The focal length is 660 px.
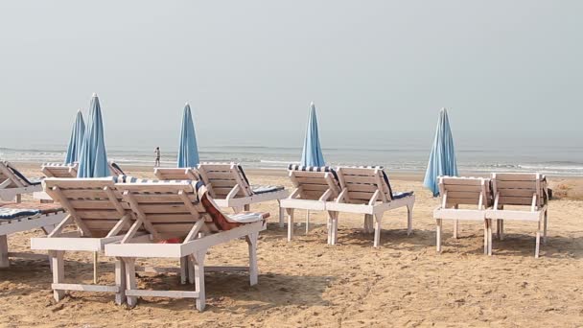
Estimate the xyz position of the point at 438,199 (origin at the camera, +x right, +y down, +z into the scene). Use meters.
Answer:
(3.17, 0.77, 14.11)

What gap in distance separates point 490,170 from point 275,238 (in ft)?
89.8

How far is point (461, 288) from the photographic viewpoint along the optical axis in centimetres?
576

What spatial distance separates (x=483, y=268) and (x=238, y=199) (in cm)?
324

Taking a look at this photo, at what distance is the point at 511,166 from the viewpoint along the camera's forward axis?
120 ft

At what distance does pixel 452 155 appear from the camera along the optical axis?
979 centimetres

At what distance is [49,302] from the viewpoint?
5277mm

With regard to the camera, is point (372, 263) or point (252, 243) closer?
point (252, 243)

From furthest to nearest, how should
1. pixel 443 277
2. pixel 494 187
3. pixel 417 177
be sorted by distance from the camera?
pixel 417 177 > pixel 494 187 > pixel 443 277

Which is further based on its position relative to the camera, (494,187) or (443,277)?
(494,187)

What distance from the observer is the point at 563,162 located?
134 ft

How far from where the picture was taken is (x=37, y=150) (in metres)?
54.9

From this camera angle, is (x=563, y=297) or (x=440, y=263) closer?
(x=563, y=297)

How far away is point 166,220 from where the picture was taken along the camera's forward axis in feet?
17.2

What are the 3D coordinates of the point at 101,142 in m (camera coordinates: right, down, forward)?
(-2.24, -0.25, 7.70)

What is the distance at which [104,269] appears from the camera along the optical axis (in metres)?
6.39

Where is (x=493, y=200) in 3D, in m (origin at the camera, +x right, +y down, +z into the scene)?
(2.44, 0.45, 7.93)

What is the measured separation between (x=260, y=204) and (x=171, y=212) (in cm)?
750

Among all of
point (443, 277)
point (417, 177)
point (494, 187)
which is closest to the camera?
point (443, 277)

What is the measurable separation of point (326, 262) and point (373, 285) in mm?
1142

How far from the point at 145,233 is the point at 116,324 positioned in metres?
0.90

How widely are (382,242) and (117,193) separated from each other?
13.5 feet

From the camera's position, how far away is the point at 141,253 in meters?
4.89
